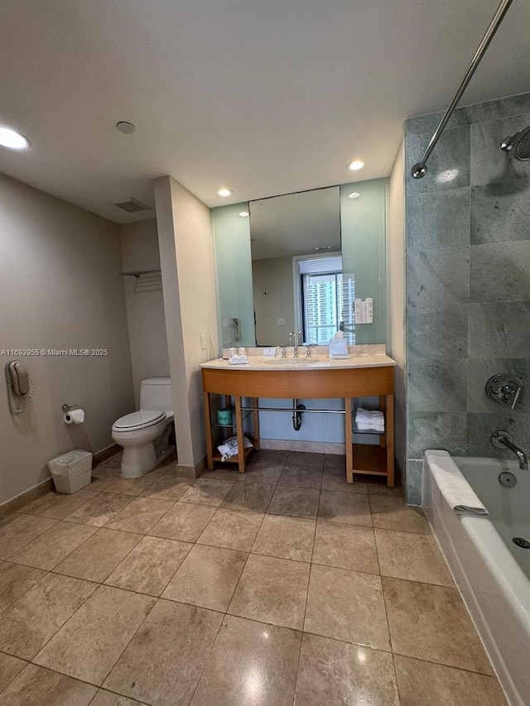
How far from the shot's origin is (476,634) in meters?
1.01

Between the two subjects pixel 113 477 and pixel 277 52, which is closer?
pixel 277 52

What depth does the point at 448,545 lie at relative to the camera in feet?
4.21

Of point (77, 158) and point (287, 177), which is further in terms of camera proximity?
point (287, 177)

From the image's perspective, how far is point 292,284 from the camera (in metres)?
2.46

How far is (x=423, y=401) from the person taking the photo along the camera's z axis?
163 cm

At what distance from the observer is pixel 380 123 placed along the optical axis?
1534 mm

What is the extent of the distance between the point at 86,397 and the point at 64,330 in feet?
2.03

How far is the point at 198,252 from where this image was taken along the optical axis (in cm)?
230

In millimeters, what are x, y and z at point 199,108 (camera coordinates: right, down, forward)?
(-329, -1224, 1356)

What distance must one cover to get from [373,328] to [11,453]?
2.84 meters

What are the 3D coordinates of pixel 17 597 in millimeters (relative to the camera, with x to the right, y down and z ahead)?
(-1141, 1128, 1254)

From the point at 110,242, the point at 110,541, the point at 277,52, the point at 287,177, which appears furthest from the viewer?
the point at 110,242

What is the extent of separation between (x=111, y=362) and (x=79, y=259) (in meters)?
0.98

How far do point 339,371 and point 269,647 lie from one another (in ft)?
4.57

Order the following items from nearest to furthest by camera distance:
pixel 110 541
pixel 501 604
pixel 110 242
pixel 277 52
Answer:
pixel 501 604, pixel 277 52, pixel 110 541, pixel 110 242

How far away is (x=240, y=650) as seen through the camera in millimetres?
999

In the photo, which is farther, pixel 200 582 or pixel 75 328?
pixel 75 328

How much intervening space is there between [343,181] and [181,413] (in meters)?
2.25

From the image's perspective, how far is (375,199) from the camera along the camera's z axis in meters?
2.18

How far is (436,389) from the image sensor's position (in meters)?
1.61

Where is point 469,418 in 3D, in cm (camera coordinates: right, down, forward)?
(119, 38, 158)

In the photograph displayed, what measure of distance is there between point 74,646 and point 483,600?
5.04 feet
